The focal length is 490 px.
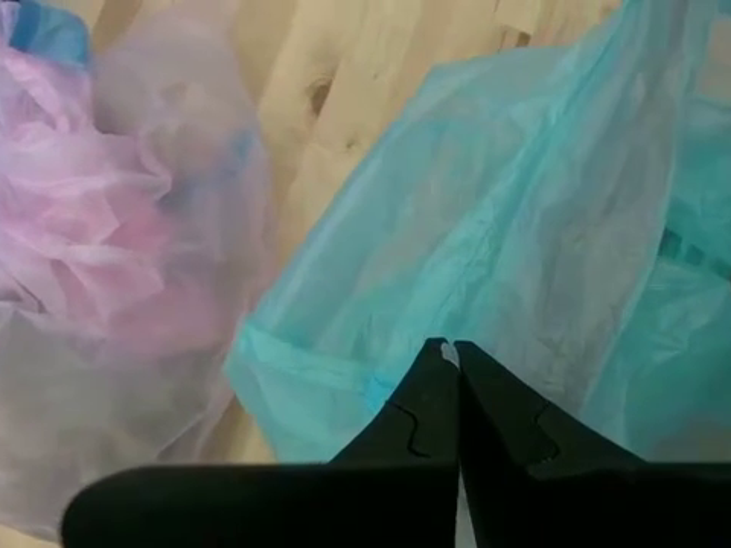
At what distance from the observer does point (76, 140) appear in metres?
0.258

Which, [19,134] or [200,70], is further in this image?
[200,70]

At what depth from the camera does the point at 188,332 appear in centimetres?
28.2

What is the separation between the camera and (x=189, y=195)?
286 mm

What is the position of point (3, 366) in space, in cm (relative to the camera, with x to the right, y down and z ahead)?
(-16.9, 4.3, 24.5)

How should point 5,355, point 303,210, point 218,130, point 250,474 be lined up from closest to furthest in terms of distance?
point 250,474
point 5,355
point 218,130
point 303,210

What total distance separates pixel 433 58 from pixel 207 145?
190 mm

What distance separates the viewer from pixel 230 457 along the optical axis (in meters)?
0.367

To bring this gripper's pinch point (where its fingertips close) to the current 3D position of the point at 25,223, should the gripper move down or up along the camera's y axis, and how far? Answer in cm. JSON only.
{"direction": "up", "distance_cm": 4.5}

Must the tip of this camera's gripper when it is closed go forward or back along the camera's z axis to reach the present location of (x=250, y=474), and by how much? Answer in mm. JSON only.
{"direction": "back", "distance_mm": 73}

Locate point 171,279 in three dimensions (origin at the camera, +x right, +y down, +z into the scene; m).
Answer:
(-0.102, 0.003, 0.270)

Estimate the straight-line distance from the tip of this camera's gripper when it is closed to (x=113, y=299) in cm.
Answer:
21.1

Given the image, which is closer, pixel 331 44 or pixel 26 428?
pixel 26 428

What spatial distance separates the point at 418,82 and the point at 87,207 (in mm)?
245

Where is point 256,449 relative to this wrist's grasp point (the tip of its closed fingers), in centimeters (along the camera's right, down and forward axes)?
(-9.9, 10.8, 25.9)

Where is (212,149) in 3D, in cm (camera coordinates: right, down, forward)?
(-8.9, -7.3, 29.9)

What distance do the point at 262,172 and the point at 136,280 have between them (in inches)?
4.05

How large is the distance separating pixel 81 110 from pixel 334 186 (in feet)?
0.545

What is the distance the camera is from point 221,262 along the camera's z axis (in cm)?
28.9

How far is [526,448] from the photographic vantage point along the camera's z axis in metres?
0.059

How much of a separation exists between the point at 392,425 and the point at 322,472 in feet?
0.107

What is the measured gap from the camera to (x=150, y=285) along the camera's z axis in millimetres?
263

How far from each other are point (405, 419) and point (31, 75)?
0.277 m

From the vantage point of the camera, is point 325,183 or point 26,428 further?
point 325,183

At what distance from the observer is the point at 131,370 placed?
0.894 ft

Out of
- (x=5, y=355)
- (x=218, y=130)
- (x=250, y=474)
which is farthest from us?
(x=218, y=130)

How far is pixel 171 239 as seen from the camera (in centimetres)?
27.4
